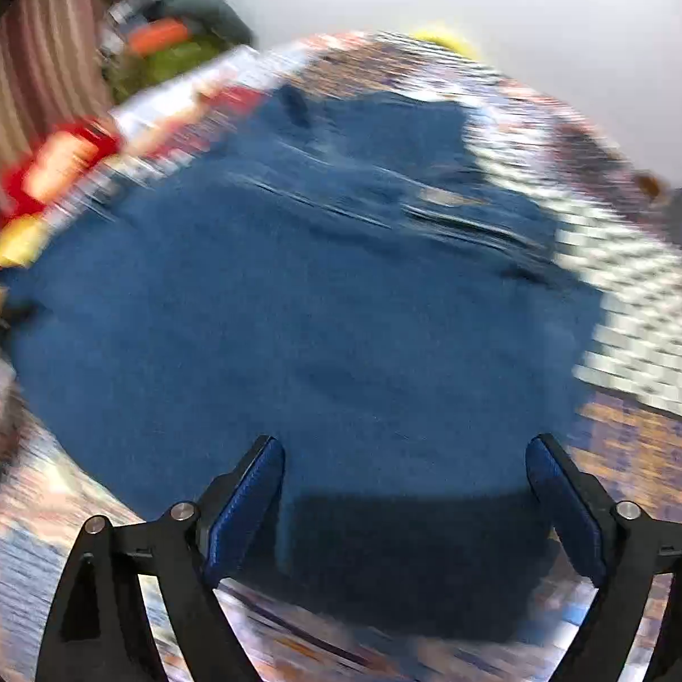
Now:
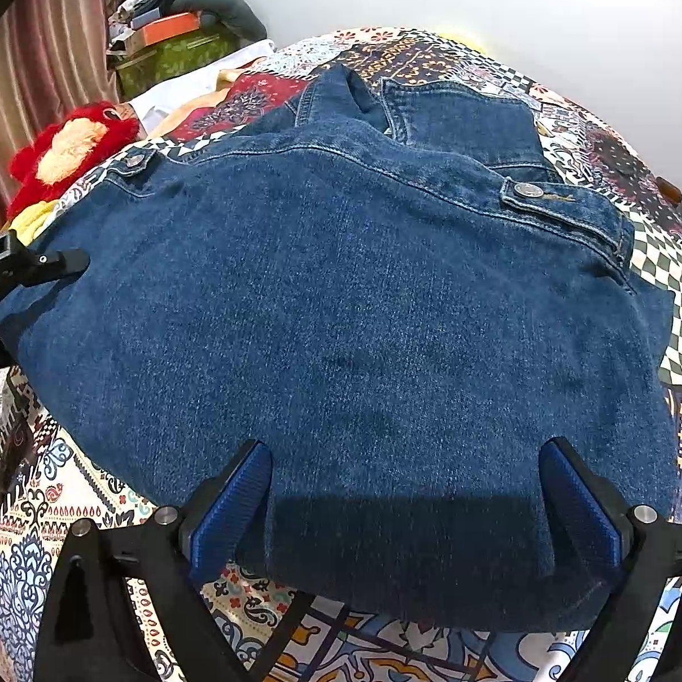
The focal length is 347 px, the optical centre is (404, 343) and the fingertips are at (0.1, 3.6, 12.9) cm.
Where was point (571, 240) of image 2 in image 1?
[483, 245]
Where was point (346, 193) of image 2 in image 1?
[262, 219]
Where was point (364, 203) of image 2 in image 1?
[279, 226]
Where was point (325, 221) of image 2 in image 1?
[260, 243]
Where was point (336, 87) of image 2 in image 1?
[275, 109]
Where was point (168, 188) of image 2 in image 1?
[140, 215]
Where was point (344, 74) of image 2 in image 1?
[285, 94]
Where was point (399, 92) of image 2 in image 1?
[336, 107]
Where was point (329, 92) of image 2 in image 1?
[268, 115]
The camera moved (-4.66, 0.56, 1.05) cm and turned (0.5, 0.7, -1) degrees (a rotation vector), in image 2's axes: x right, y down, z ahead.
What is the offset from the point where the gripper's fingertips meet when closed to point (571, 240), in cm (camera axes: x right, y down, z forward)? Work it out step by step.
In image 1: (483, 245)
Lens distortion: too large to triangulate
Estimated depth ≈ 15.6 cm
Right of the camera ≈ 8.5 cm
Down from the camera ≈ -5.2 cm
Offset = (right, down, depth) - fingertips = (8.5, -5.2, 15.6) - (0.1, 3.6, 12.9) = (8.4, -8.8, 2.7) cm
If I closed now, would that point be between the fingertips? no
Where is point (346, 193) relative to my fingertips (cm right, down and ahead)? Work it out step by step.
In image 1: (262, 219)
Lens distortion: too large to triangulate
Estimated depth ≈ 14.4 cm
Right of the camera ≈ -2.6 cm
Down from the camera ≈ -6.7 cm
Offset = (right, down, depth) - fingertips = (-2.6, -6.7, 14.4) - (0.1, 3.6, 12.9) = (-2.7, -10.3, 1.5) cm
If I closed now, would that point be between the fingertips? no
